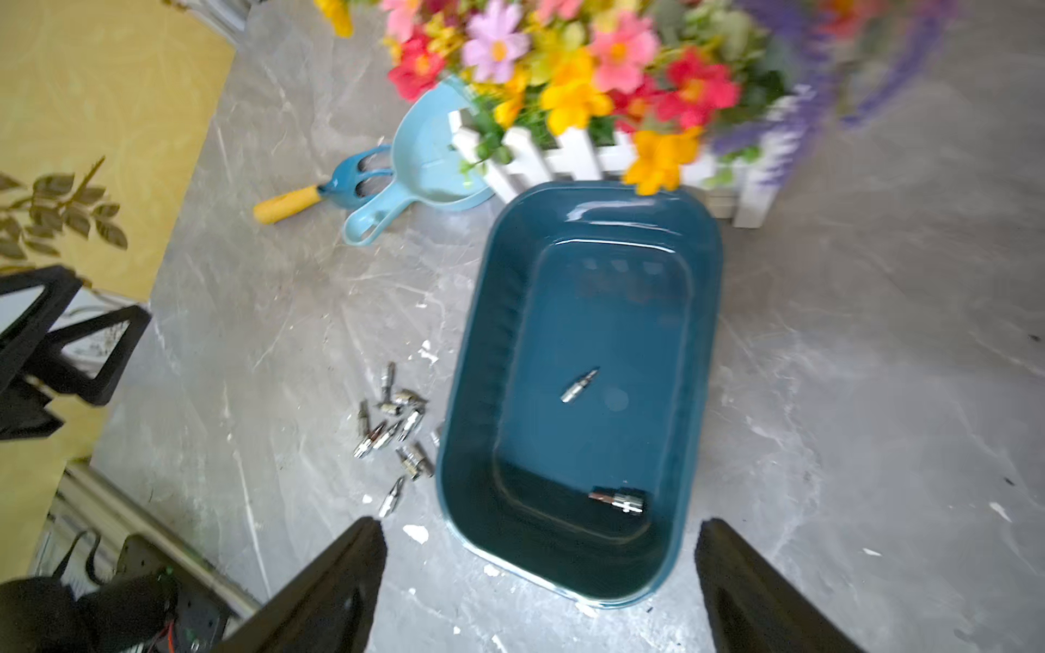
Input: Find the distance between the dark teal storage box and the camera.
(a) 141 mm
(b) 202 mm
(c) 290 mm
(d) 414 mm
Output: c
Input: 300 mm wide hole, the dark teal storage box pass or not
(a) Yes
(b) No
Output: a
